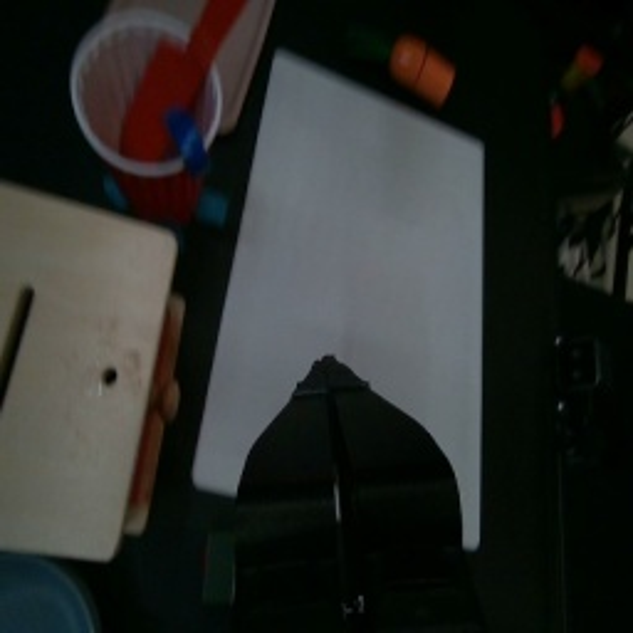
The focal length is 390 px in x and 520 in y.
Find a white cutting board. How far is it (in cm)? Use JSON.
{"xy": [362, 236], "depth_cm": 39.8}
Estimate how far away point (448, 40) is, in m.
0.509
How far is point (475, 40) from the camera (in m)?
0.520
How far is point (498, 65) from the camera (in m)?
0.519
